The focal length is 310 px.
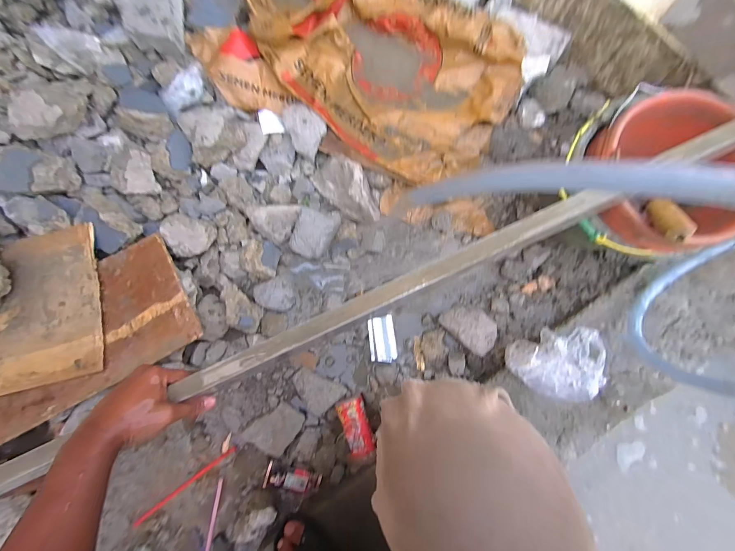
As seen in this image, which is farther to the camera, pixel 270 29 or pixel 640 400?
pixel 270 29

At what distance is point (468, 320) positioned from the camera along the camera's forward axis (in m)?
0.650

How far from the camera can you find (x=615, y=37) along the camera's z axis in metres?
0.698

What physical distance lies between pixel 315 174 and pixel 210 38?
392 mm

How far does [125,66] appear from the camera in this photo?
2.351 feet

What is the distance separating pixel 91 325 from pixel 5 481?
254mm

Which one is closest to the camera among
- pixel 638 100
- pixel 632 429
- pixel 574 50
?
pixel 638 100

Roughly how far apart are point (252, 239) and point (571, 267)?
0.714 m

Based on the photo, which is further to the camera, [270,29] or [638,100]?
[270,29]

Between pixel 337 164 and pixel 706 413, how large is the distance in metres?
0.975

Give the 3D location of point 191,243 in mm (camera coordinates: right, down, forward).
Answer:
(-374, -69, 669)

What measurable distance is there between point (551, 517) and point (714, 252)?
2.132 ft

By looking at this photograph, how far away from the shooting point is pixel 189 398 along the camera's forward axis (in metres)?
0.413

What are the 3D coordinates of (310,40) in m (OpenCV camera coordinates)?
(-0.131, -0.544, 0.725)

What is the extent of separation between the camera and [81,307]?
1.998 feet

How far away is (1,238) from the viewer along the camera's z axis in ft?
2.159

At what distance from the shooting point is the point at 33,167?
0.634 m

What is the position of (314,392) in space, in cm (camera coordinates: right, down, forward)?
(-11.0, 24.2, 64.8)

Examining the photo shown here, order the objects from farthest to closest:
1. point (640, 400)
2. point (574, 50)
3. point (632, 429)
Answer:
point (574, 50)
point (632, 429)
point (640, 400)

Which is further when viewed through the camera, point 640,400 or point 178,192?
point 178,192

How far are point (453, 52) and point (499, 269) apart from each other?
20.80 inches

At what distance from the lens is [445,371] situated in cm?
67.0

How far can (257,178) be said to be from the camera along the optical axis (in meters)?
0.746
